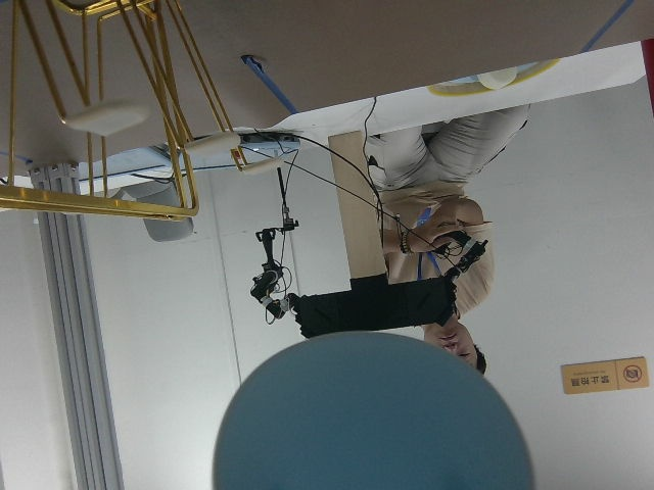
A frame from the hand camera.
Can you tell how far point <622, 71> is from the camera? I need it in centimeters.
Maybe 112.4 cm.
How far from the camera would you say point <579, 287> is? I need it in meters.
Approximately 2.372 m.
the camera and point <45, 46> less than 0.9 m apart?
Yes
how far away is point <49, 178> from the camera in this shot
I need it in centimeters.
I'd say 74.2 cm.
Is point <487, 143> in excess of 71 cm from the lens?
Yes
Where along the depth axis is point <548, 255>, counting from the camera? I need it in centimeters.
Close to 239.7 cm.
